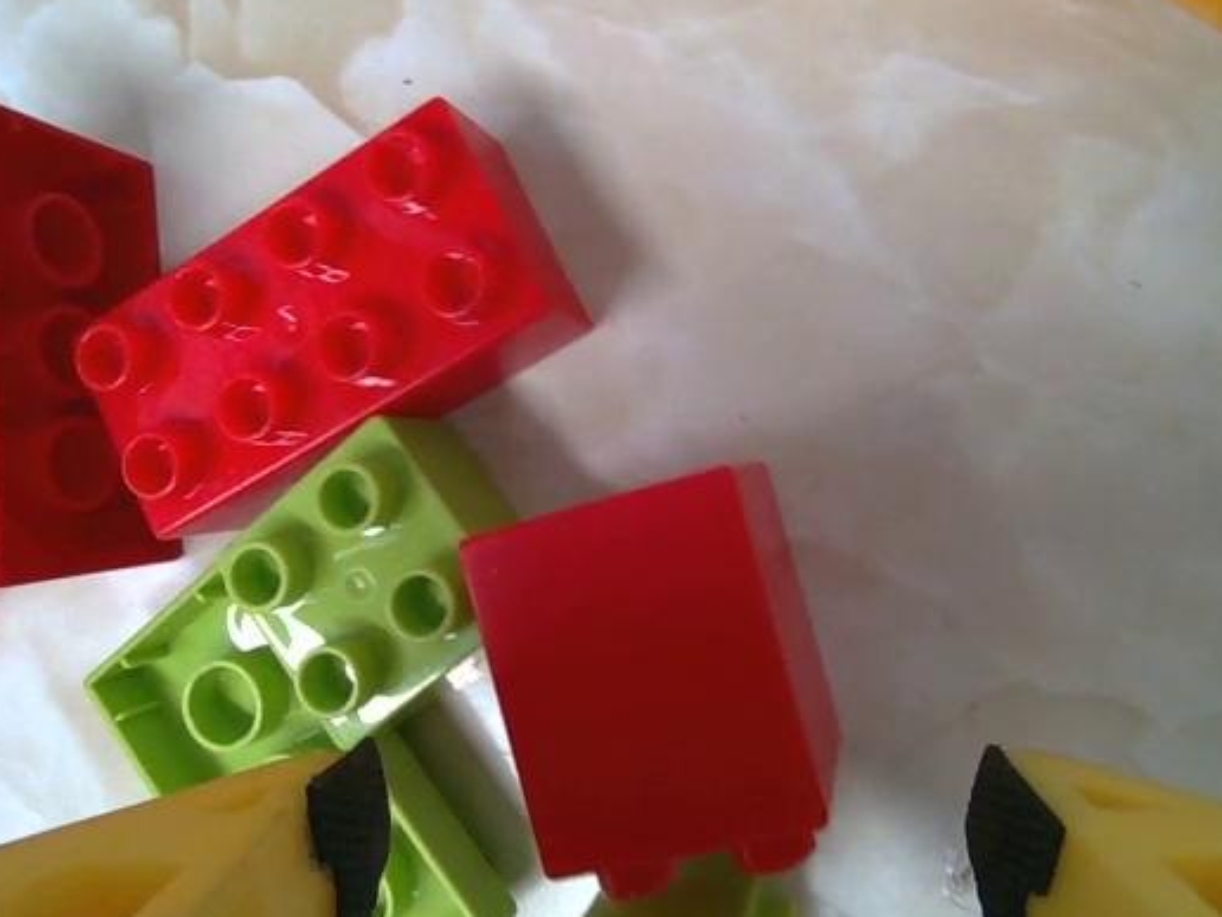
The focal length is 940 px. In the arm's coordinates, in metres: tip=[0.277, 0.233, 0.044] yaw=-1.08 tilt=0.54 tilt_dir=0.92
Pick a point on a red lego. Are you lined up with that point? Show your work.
Red lego: at (650, 674)
Where the gripper would land: (682, 787)
Error right in the picture: about -0.004 m
Error up in the picture: about 0.011 m
Picture right, in the arm's axes = (cos(yaw), sin(yaw)) = (cos(-1.08), sin(-1.08)) = (0.471, -0.882)
Picture up, in the arm's axes = (-sin(yaw), cos(yaw)) = (0.882, 0.471)
Move = error right * picture right + error up * picture up = -0.004 * (0.471, -0.882) + 0.011 * (0.882, 0.471) = (0.008, 0.009) m
New position = tip + move = (0.277, 0.233) + (0.008, 0.009) = (0.285, 0.242) m
Length of the move = sqrt(0.008^2 + 0.009^2) = 0.012 m
Lined up (within 0.02 m)? 0.012 < 0.02, so yes
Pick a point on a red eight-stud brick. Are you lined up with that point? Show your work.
Red eight-stud brick: at (313, 330)
Where the gripper would land: (682, 787)
Error right in the picture: about -0.051 m
Error up in the picture: about 0.051 m
Picture right, in the arm's axes = (cos(yaw), sin(yaw)) = (cos(-1.08), sin(-1.08)) = (0.471, -0.882)
Picture up, in the arm's axes = (-sin(yaw), cos(yaw)) = (0.882, 0.471)
Move = error right * picture right + error up * picture up = -0.051 * (0.471, -0.882) + 0.051 * (0.882, 0.471) = (0.021, 0.069) m
New position = tip + move = (0.277, 0.233) + (0.021, 0.069) = (0.298, 0.302) m
Length of the move = sqrt(0.021^2 + 0.069^2) = 0.072 m
Lined up (within 0.02 m)? 0.072 >= 0.02, so no
